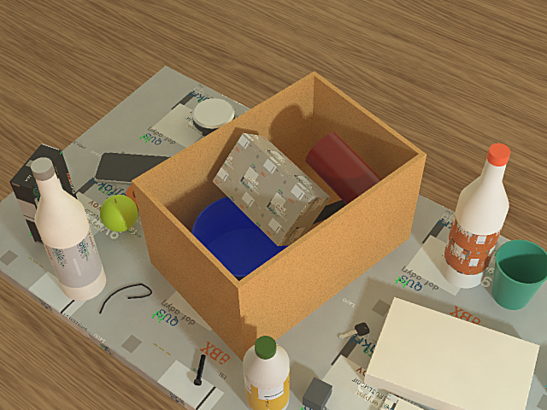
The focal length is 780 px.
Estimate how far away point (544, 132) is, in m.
2.661
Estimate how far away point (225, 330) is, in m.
1.228
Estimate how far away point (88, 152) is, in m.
1.537
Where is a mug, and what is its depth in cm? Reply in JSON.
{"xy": [341, 167], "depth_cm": 122.2}
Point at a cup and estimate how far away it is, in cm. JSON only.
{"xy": [520, 268], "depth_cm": 131.1}
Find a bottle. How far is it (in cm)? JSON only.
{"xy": [67, 236], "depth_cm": 118.5}
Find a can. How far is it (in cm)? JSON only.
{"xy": [212, 115], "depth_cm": 154.8}
